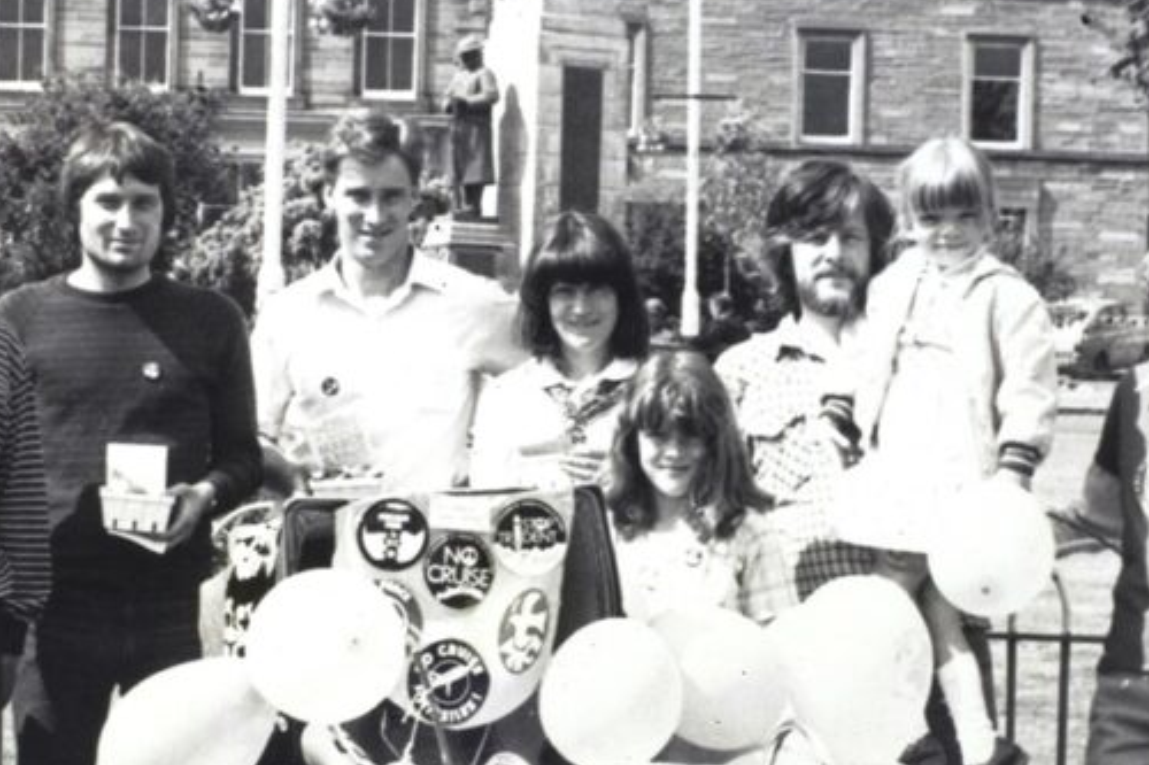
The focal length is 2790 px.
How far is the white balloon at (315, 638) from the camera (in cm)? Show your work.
Edges: (244, 645), (407, 645)
Physical size: about 28.2 cm
Apparent size = 407 - 244 = 163 px
Depth = focal length * physical size / apparent size = 2790 * 28.2 / 163 = 482.7 cm
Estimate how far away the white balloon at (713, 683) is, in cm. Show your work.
Edges: (720, 609), (720, 754)
Physical size: about 26.7 cm
Apparent size = 754 - 609 = 145 px
Depth = focal length * physical size / apparent size = 2790 * 26.7 / 145 = 513.7 cm
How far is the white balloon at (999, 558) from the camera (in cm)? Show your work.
Edges: (993, 478), (993, 622)
Physical size: about 28.7 cm
Apparent size = 622 - 478 = 144 px
Depth = focal length * physical size / apparent size = 2790 * 28.7 / 144 = 556.1 cm
